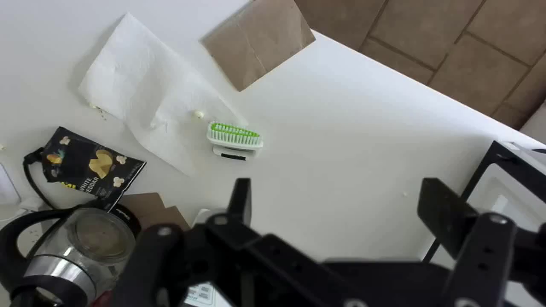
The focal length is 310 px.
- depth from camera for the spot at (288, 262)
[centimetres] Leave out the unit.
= 8.6
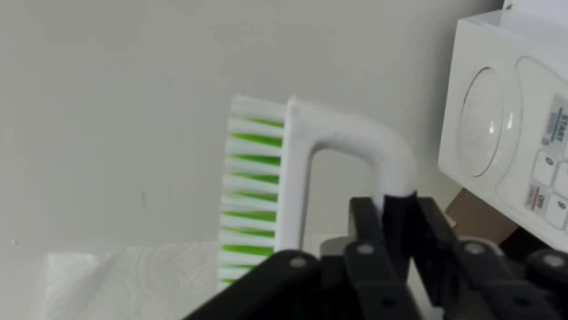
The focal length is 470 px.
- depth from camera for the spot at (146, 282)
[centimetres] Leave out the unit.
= 25.1
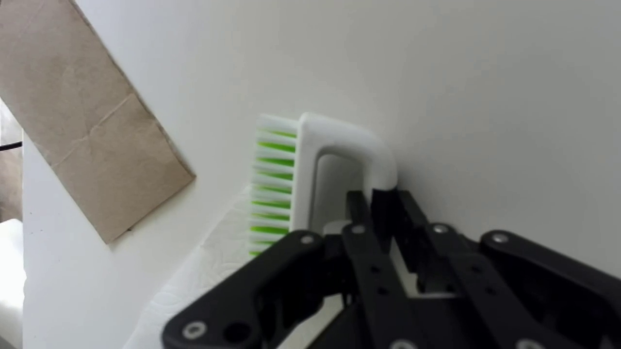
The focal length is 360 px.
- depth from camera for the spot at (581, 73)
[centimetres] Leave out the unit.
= 13.4
